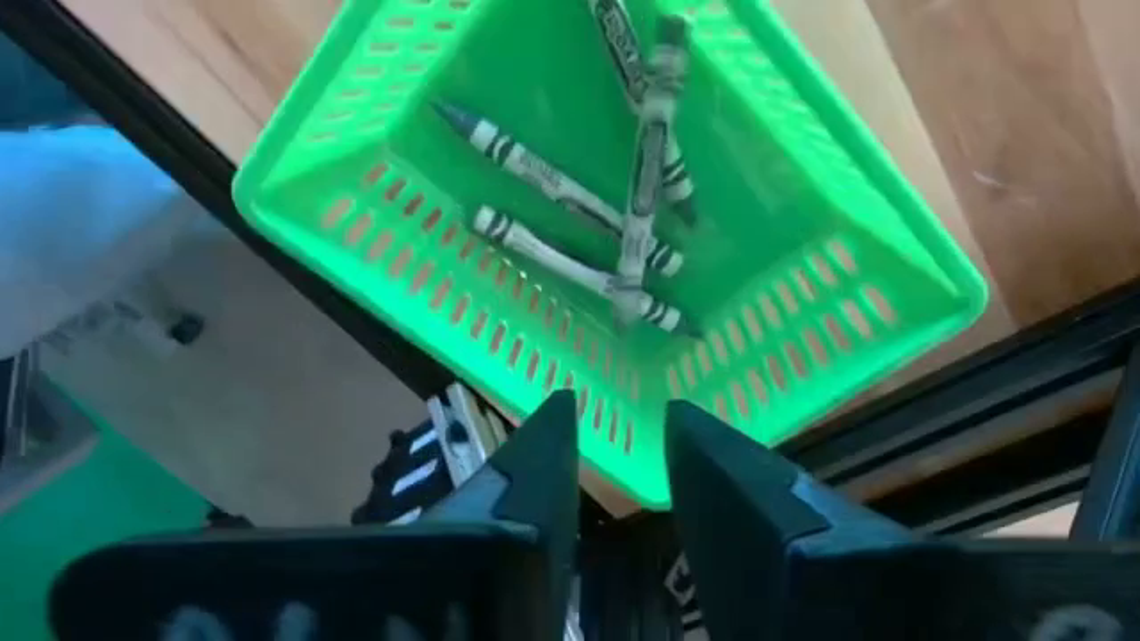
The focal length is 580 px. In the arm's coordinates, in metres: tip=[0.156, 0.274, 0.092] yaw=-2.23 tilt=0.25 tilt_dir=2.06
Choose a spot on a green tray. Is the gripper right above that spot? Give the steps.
Green tray: at (606, 267)
Going straight down, the gripper lands at: (643, 237)
Gap right in the picture ≈ -0.012 m
Gap up in the picture ≈ -0.019 m
Picture right, in the arm's axes = (cos(yaw), sin(yaw)) = (cos(-2.23), sin(-2.23)) = (-0.612, -0.790)
Picture up, in the arm's axes = (-sin(yaw), cos(yaw)) = (0.790, -0.612)
Move = gap right × picture right + gap up × picture up = -0.012 × (-0.612, -0.790) + (-0.019) × (0.790, -0.612) = (-0.008, 0.021) m
Target = tip + move = (0.156, 0.274) + (-0.008, 0.021) = (0.148, 0.295) m
Distance to move = √((-0.008)² + 0.021²) = 0.022 m
Lined up (within 0.02 m)? 0.022 ≥ 0.02, so no
